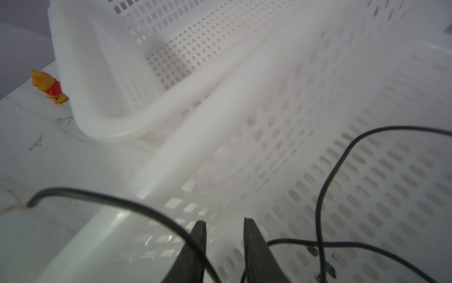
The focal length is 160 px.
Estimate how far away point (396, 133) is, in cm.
14.6
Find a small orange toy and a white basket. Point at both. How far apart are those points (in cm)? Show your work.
Small orange toy: pixel (44, 81), depth ≈ 24.2 cm
White basket: pixel (129, 47), depth ≈ 24.3 cm
Gap across the image ≈ 13.8 cm
Depth gap = 24.3 − 24.2 = 0.1 cm
Total distance = √(gap across the image² + depth gap²) = √(13.8² + 0.1²) = 13.8 cm
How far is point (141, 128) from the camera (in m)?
0.082
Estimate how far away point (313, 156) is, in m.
0.151
